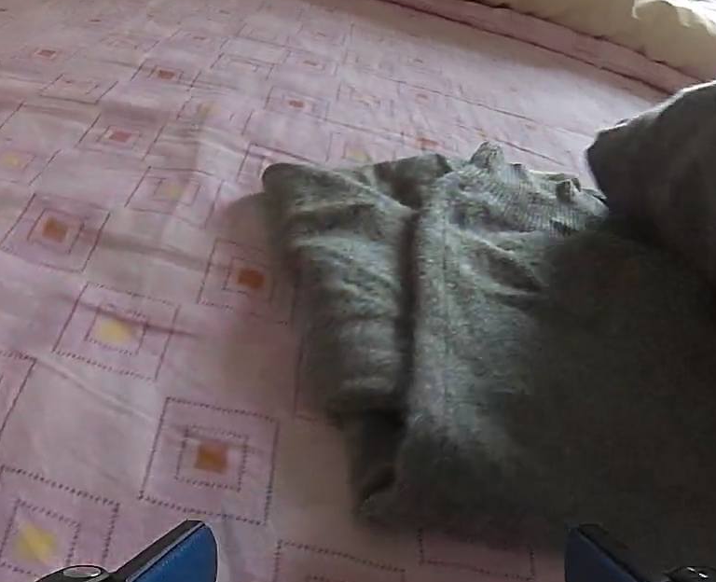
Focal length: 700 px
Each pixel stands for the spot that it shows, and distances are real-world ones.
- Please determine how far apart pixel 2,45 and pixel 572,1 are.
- 57.4 centimetres
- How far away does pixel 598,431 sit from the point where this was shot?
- 20.8 centimetres
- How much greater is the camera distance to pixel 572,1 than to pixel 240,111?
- 33.1 centimetres
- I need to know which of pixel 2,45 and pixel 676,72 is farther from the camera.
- pixel 676,72
